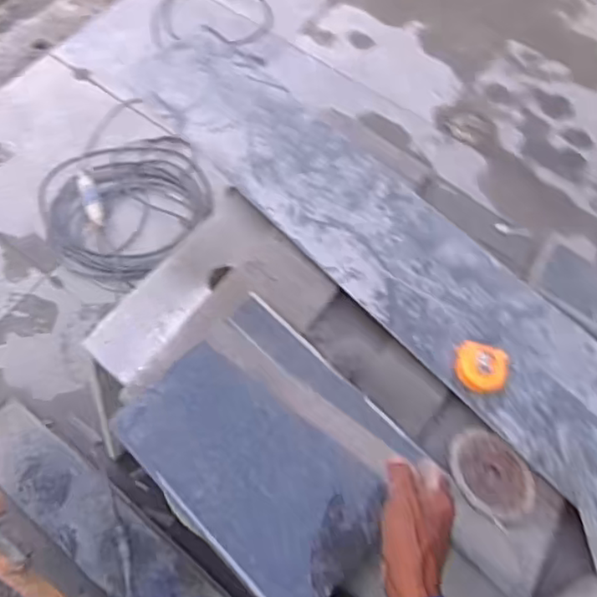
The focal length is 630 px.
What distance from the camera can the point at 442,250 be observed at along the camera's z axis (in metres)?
0.95

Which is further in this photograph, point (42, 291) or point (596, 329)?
point (42, 291)

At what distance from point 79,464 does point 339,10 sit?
5.762 ft

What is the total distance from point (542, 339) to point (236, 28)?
1.64 m

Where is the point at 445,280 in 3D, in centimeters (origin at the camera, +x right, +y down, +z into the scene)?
(20.3, -3.2, 93.3)

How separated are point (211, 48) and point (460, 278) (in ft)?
1.84

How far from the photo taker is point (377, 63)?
2150mm

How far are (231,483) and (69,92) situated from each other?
1.54m

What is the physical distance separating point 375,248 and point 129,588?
923 millimetres

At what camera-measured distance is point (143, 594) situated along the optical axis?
1.36m

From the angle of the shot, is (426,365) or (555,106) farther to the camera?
(555,106)

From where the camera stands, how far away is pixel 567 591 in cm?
82.9

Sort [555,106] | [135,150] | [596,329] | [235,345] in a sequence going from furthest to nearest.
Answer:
[555,106] → [135,150] → [596,329] → [235,345]

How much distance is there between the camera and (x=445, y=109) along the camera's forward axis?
2.09m

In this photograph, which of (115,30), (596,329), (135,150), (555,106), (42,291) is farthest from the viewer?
(555,106)

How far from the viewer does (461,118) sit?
2.15m

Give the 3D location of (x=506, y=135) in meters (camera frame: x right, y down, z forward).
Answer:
(0.704, -0.570, 2.216)

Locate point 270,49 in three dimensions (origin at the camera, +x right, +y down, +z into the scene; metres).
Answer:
(-0.097, -0.893, 2.148)

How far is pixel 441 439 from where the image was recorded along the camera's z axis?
0.84 m

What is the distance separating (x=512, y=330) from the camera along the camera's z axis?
0.92 metres

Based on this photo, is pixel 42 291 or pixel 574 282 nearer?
pixel 574 282

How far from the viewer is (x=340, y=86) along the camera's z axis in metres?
2.10

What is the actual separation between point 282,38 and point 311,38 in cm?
10.4
